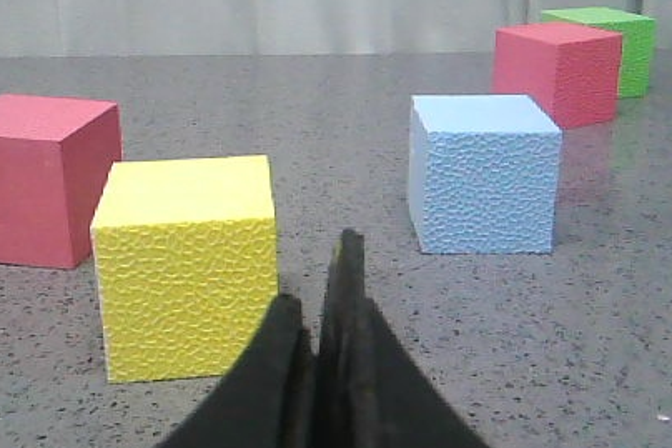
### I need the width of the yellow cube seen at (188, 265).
5.8 cm

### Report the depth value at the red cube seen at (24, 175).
35.0 cm

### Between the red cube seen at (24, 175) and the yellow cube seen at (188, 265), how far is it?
11.9 cm

